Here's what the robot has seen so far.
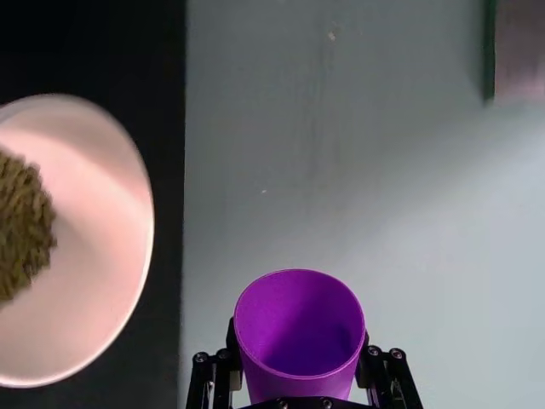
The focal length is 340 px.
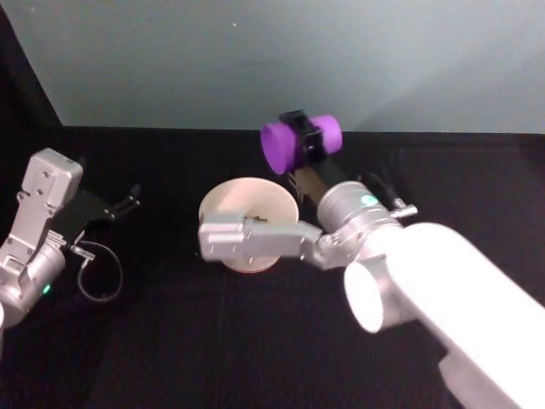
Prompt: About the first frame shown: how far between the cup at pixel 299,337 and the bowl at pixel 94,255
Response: About 14.4 cm.

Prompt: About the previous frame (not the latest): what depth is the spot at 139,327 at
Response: About 35.1 cm.

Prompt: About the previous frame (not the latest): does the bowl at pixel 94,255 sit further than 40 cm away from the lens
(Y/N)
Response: N.

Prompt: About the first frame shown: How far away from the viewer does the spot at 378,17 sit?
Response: About 66.8 cm.

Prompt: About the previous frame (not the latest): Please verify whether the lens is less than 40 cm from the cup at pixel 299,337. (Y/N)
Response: Y.

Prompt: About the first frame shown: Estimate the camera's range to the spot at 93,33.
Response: About 27.5 cm.

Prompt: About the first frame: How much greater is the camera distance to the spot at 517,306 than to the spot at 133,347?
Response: About 28.6 cm.

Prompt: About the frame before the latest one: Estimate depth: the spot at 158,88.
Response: About 36.6 cm.

